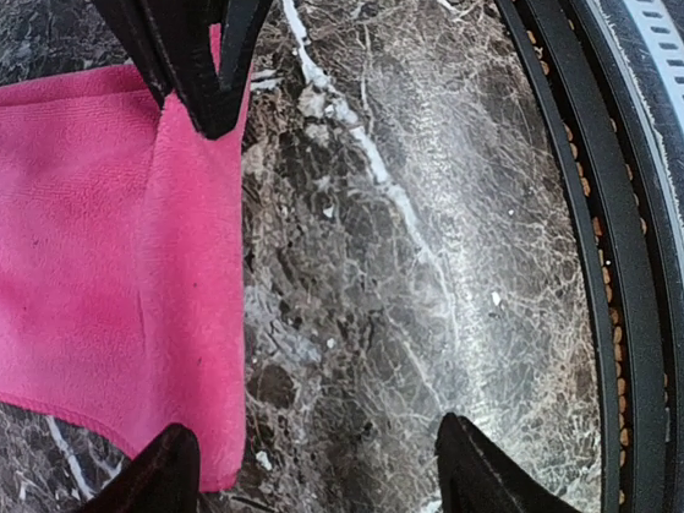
**Question:** Moving forward 4in along where it's aimed, does the hand stay short of the pink towel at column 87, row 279?
**Answer:** No

**Question:** How should I move — left/right, up/down — so the gripper aims at the pink towel (inches)? A rough figure will do.
**Answer:** left by 3 / up by 0

